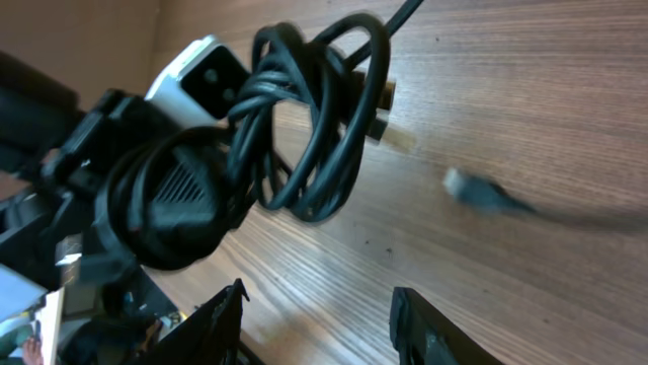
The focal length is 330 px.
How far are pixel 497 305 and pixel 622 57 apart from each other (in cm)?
22.0

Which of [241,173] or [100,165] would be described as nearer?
[241,173]

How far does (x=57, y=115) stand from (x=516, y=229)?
365 mm

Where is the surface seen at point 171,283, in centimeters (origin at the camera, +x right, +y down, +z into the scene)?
(-31.4, 21.3, 68.7)

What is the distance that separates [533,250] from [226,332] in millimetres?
282

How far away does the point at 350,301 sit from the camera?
0.394 m

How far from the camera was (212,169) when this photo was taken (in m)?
0.167

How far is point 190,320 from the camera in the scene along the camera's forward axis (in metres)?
0.070

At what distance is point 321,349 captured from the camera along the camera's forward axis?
0.421m

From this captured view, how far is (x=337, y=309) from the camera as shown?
406mm

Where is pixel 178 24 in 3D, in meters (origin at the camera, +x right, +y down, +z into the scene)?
(-0.308, -0.339, 0.706)

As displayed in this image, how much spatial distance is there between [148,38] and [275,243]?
2.053 feet

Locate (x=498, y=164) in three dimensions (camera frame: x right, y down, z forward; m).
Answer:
(0.161, -0.015, 0.295)

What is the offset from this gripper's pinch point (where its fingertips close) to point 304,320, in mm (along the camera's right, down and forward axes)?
(-22, 153, 347)

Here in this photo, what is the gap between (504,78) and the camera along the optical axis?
0.966 ft

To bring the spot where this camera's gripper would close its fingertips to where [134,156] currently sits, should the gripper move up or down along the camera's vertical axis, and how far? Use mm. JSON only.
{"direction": "up", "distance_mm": 49}

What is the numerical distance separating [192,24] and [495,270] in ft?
2.258

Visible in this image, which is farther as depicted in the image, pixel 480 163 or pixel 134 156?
pixel 480 163

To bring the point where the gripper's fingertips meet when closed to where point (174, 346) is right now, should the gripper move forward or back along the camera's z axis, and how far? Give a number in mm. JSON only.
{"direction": "back", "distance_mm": 35}

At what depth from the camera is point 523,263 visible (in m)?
0.280

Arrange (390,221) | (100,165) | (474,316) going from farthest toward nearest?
1. (390,221)
2. (474,316)
3. (100,165)

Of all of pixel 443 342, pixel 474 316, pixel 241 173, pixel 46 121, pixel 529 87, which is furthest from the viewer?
pixel 474 316

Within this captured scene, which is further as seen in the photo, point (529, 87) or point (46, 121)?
point (529, 87)

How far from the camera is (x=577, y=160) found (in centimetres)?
25.9

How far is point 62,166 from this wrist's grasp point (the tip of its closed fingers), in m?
0.174

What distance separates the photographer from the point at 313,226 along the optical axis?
17.14 inches

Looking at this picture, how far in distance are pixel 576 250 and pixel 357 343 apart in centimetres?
24.5
